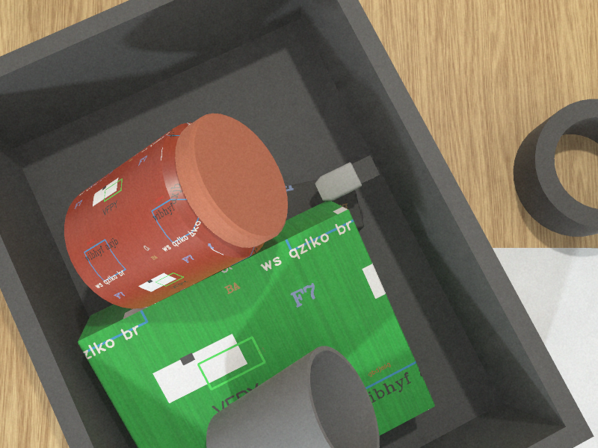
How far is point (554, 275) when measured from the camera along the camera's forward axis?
546 mm

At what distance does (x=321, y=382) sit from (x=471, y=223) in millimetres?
146

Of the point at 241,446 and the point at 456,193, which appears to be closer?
the point at 241,446

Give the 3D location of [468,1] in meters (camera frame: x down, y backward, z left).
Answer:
(-0.203, -0.581, -0.154)

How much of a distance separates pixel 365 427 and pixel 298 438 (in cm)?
6.8

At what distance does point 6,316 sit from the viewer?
0.526m

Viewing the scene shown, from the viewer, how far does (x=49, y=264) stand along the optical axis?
1.603 feet

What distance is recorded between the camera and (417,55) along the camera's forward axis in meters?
0.572

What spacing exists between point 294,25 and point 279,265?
247 mm

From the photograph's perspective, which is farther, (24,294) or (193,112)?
(193,112)

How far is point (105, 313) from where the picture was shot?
0.459 meters

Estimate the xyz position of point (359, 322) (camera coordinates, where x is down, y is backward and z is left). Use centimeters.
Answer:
(6.9, -45.0, -4.3)

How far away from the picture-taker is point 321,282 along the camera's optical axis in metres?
0.440

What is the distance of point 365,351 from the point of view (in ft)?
1.489

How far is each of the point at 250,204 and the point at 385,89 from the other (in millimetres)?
146

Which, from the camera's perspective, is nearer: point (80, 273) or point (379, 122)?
point (80, 273)

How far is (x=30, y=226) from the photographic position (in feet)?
1.596

